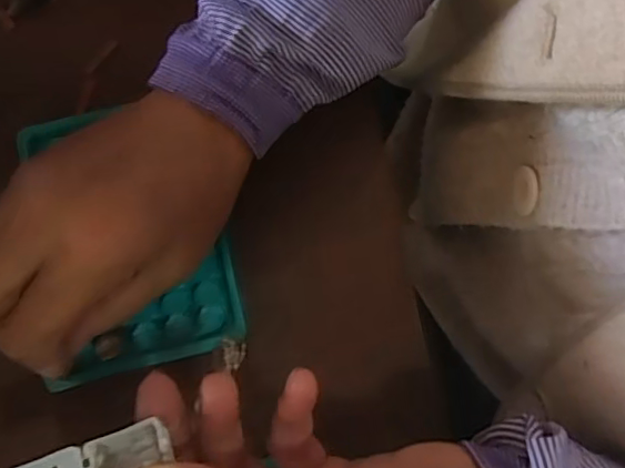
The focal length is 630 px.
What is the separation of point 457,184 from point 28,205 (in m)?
0.216

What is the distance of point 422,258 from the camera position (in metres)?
0.424

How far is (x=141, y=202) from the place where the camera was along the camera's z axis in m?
0.259

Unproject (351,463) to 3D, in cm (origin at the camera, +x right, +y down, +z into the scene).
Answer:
(1.7, 9.2, 26.8)

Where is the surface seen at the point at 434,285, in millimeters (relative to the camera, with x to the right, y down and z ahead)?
(83, 34, 426)

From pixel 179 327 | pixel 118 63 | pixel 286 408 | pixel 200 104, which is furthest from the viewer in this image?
pixel 118 63

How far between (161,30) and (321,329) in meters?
0.193

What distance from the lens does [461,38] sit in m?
0.366

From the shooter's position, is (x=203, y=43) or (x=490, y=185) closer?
(x=203, y=43)

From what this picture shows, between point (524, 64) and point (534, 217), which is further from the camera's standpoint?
point (534, 217)

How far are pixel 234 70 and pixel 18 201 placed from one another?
10.0 cm

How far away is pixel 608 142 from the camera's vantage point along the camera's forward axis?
24.1cm

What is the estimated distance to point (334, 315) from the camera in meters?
0.312

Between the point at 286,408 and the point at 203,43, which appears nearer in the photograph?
the point at 286,408

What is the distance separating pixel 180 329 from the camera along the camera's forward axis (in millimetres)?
313

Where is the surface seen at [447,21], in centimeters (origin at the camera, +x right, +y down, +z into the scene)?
(8.6, -13.5, 38.3)

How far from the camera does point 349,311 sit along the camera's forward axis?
1.023ft

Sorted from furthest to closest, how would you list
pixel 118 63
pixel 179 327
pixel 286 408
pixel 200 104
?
pixel 118 63 > pixel 179 327 > pixel 200 104 > pixel 286 408

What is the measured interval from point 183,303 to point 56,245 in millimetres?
83

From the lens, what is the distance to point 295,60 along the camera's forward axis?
0.278 meters

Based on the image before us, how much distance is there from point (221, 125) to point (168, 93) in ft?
0.096

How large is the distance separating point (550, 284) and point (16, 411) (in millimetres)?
262

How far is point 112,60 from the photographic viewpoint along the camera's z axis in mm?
355
